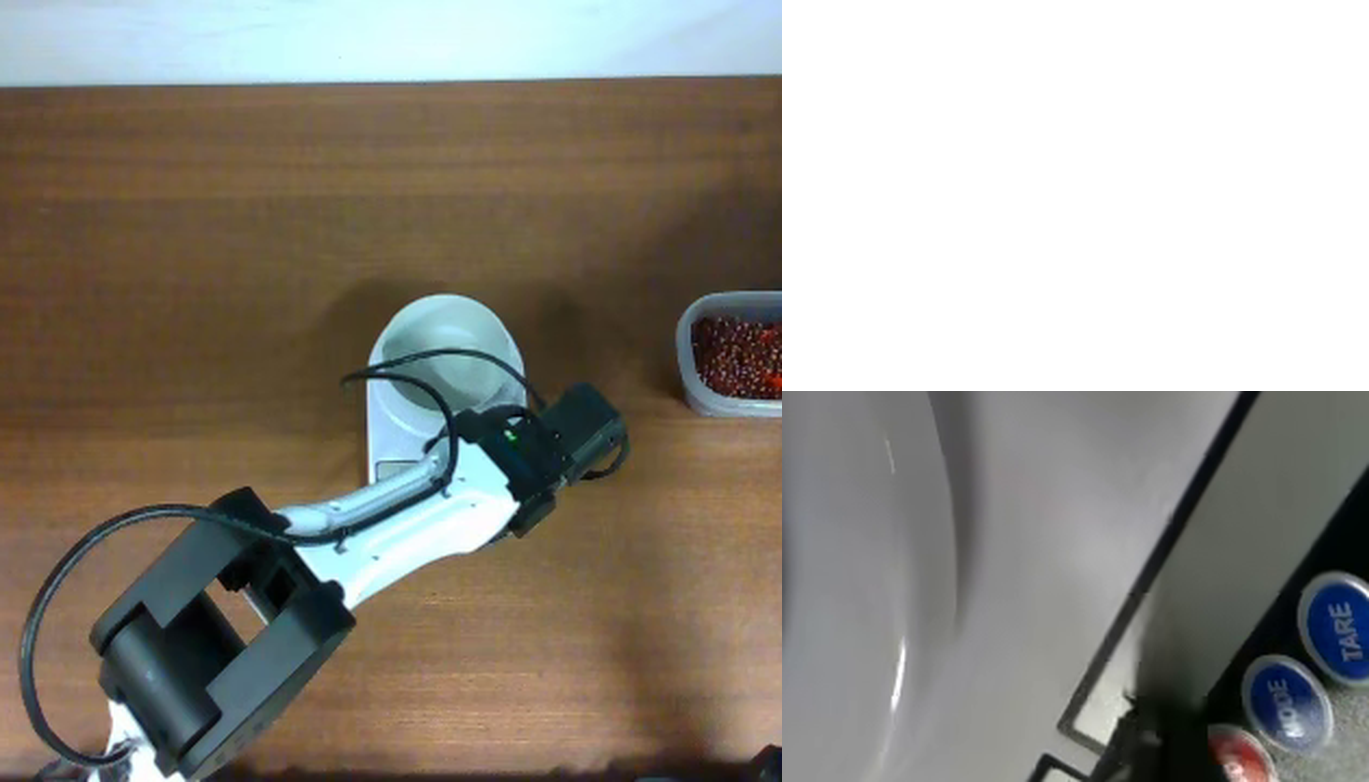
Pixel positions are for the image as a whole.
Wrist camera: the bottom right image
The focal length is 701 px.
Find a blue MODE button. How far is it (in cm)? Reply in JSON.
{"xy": [1280, 703], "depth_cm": 8.9}
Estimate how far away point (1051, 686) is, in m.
0.100
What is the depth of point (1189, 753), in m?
0.078
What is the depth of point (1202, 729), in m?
0.086
